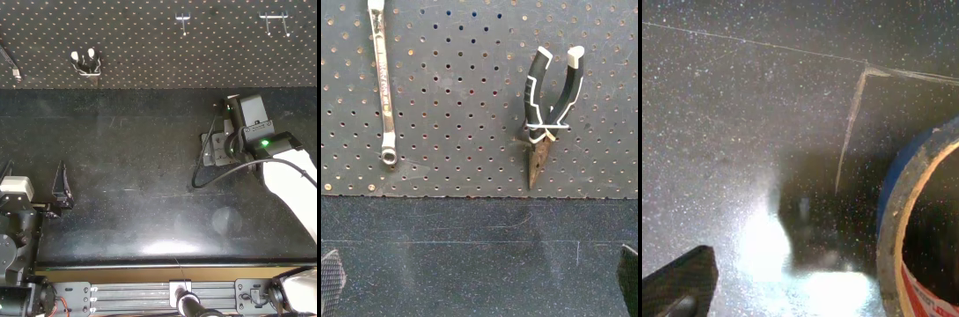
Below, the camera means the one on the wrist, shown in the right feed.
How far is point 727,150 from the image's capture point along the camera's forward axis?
14.5 cm

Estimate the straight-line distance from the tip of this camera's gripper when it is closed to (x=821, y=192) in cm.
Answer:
3.8

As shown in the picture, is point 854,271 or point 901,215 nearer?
point 901,215

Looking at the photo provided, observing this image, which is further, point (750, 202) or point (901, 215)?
point (750, 202)

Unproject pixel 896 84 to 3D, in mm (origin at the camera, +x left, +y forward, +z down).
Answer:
(-42, 123, -33)

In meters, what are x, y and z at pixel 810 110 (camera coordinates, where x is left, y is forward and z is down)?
(-0.005, 0.134, -0.022)

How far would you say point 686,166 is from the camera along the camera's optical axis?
15.1 cm

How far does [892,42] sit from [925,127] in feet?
0.13

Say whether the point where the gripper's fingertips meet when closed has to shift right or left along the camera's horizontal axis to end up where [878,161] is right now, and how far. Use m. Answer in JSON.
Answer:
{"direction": "right", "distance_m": 0.022}

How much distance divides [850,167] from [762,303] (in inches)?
3.09

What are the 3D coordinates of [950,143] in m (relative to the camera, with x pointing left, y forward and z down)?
(-0.032, 0.059, -0.003)

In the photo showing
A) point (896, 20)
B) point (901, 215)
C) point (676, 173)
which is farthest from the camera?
point (676, 173)

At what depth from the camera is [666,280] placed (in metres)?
0.07

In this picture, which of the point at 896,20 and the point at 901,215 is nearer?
the point at 901,215

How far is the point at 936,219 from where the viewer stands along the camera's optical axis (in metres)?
0.12

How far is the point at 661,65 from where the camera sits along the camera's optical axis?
0.15 meters

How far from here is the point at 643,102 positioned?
0.513ft

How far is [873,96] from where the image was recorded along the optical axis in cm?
12.6

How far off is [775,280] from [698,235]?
45 millimetres

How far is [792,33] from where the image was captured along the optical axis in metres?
0.14

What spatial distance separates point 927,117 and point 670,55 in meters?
0.13

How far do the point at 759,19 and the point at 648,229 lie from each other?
0.389 ft

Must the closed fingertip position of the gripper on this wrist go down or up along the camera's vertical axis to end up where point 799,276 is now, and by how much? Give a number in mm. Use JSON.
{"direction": "down", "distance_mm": 24}

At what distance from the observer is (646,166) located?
0.513 ft

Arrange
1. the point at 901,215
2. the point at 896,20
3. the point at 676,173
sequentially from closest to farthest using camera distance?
the point at 901,215, the point at 896,20, the point at 676,173

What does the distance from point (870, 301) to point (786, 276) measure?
0.133ft

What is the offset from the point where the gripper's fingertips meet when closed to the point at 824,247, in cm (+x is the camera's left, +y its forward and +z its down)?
(0.1, 3.5, 1.0)
